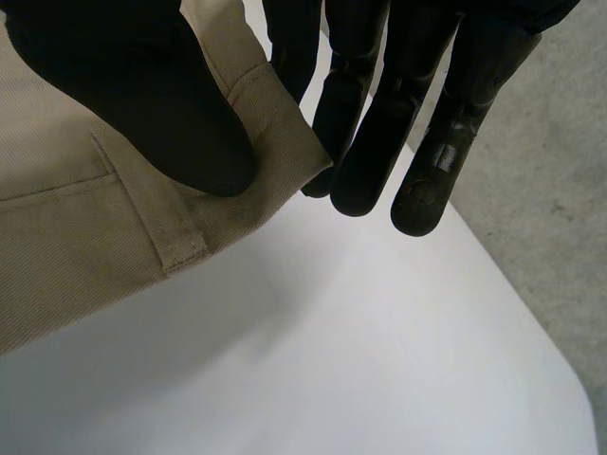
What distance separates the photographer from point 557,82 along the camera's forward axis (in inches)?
17.84

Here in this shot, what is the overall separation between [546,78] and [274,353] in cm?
48.0

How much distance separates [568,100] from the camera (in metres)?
0.451

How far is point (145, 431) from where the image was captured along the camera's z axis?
143 millimetres

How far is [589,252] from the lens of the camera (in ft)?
1.569

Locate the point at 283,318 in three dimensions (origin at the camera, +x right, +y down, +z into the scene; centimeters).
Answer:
(-1.0, 5.4, 21.5)

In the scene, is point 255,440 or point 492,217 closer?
point 255,440

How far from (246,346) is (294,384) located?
34mm

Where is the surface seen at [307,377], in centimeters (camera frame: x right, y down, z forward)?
(0.4, 8.4, 20.5)

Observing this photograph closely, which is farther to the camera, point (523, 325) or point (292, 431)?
point (523, 325)

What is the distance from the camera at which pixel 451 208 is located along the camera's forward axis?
54.5 cm

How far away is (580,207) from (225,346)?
0.495 meters

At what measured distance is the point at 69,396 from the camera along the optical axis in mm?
135

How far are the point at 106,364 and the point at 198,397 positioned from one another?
0.135ft

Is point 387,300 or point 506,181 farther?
point 506,181

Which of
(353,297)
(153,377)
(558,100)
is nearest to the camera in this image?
(153,377)

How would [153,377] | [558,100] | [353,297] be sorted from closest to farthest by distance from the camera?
[153,377]
[353,297]
[558,100]

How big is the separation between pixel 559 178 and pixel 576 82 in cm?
11.6

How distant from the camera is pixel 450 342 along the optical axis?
33.1 centimetres

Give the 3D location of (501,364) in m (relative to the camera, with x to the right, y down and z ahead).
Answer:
(0.205, 0.143, 0.378)

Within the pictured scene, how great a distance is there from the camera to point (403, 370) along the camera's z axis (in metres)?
0.263

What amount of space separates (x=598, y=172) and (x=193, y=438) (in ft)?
1.737

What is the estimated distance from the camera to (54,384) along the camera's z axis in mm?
134
